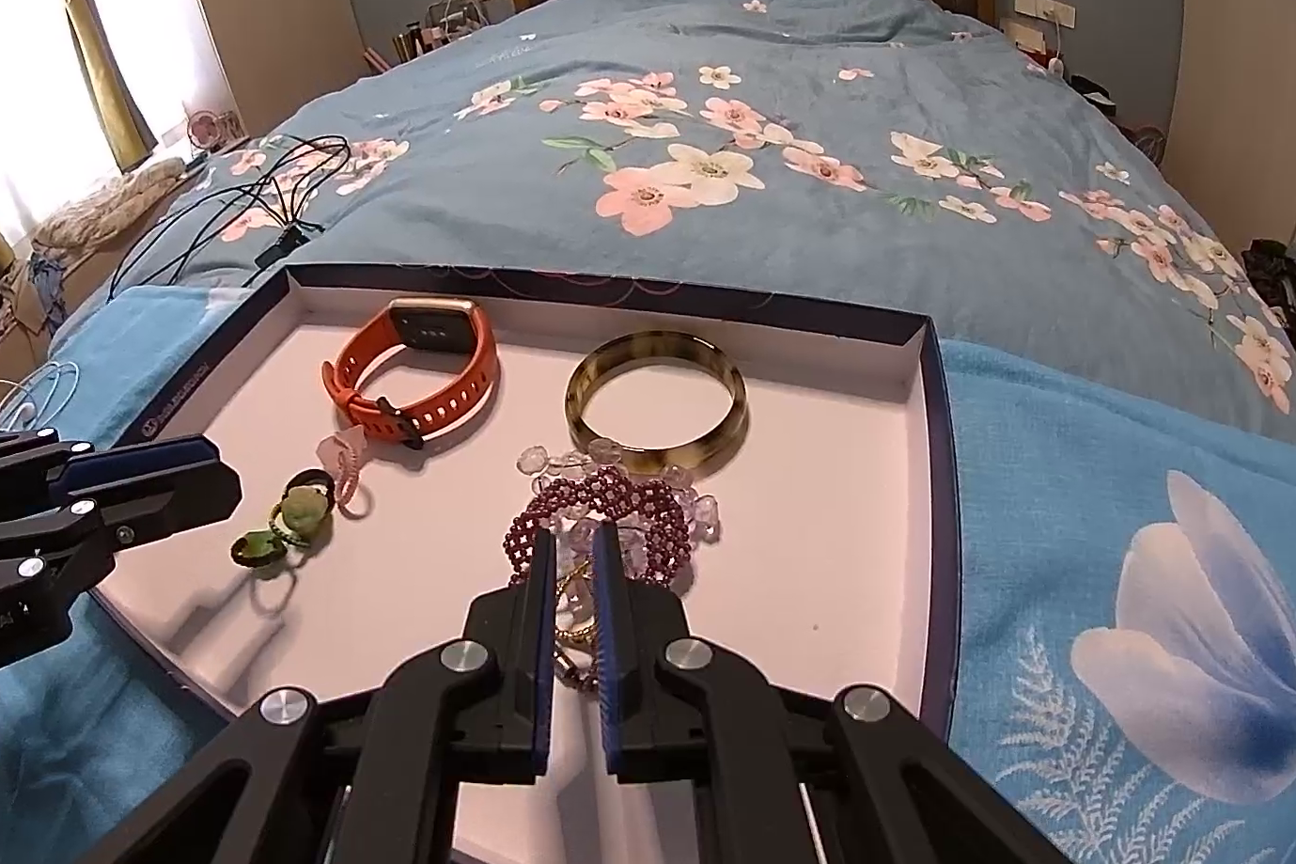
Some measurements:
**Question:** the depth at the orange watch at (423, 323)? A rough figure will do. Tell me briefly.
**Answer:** From the lens, the orange watch at (423, 323) is about 23 centimeters away.

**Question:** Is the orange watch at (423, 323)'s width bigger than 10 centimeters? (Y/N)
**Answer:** N

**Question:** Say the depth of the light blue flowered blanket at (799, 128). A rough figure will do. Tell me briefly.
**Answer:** The light blue flowered blanket at (799, 128) appears at a camera distance of 59 centimeters.

